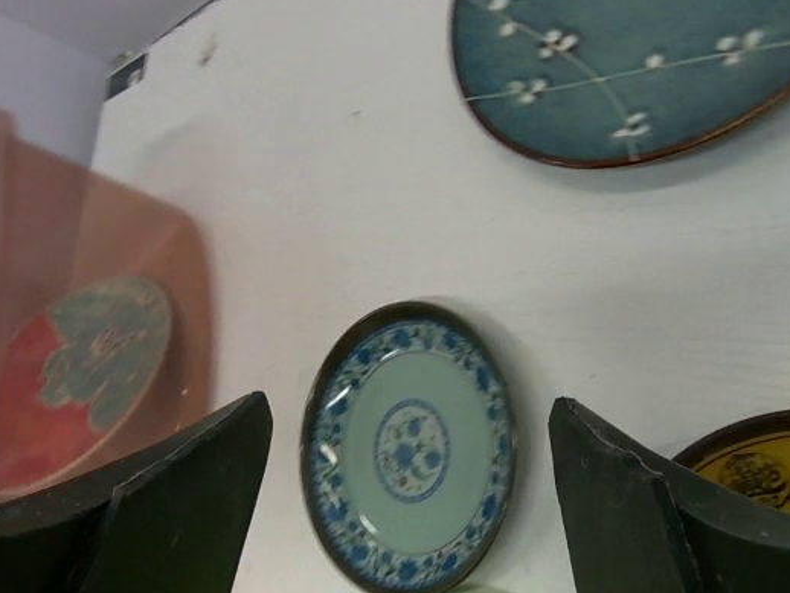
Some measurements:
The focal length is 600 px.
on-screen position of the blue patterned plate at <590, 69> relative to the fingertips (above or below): Above.
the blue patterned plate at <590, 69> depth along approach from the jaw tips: 0.19 metres.
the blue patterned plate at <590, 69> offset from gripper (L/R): Right: 0.08 metres.
